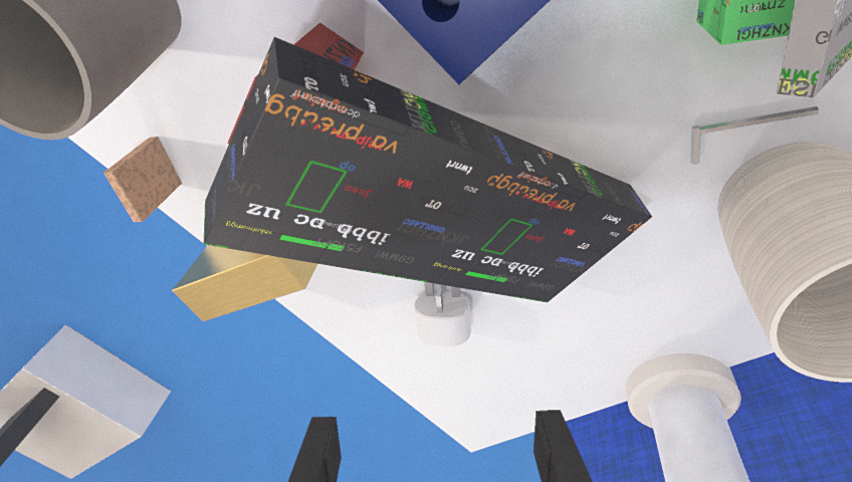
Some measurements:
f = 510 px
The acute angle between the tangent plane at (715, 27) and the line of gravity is 0 degrees.
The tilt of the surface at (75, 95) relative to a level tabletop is 83 degrees.
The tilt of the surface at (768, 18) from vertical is 90 degrees.
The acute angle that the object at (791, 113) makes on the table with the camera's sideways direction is 16 degrees.
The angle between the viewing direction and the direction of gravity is 38 degrees.
